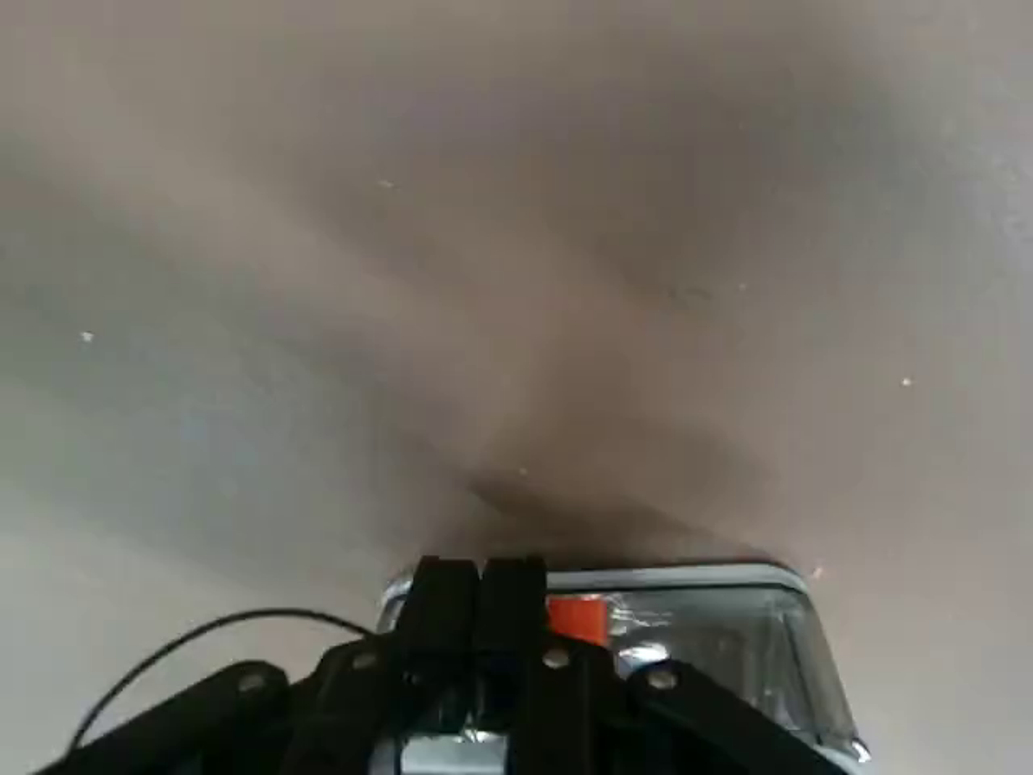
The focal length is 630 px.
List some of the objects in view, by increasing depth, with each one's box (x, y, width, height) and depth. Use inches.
orange block: [547, 597, 62, 50], 6.9 in
clear plastic container: [381, 562, 489, 211], 6.9 in

